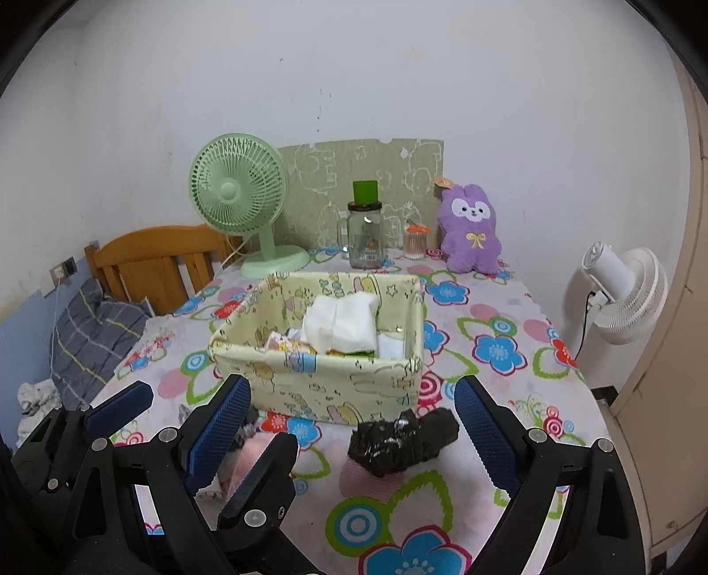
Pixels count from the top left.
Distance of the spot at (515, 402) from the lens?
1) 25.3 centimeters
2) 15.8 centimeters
1) 25.3 centimeters

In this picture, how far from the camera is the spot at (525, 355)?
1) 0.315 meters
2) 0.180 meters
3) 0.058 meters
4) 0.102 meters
1) 0.315 meters

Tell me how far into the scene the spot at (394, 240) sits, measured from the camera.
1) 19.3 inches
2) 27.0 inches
2) 27.0 inches

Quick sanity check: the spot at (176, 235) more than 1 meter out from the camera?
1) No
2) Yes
1) No

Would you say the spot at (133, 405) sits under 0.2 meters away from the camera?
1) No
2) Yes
2) Yes

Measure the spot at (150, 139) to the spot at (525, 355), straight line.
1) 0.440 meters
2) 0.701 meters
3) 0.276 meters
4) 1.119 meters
4) 1.119 meters

